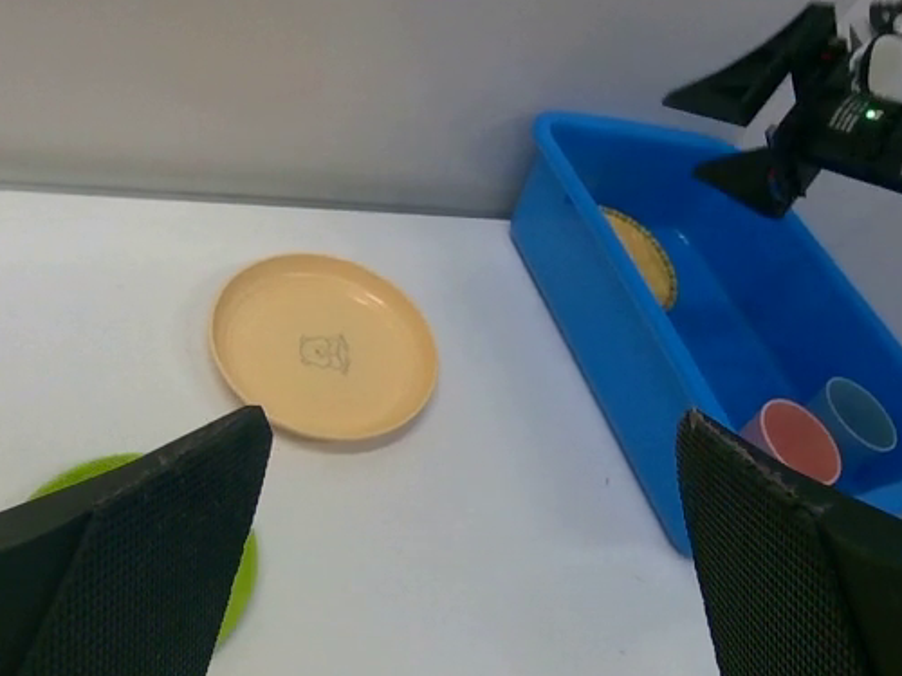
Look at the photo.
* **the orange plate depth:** 0.628 meters.
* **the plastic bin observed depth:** 0.920 meters.
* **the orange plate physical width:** 0.195 meters.
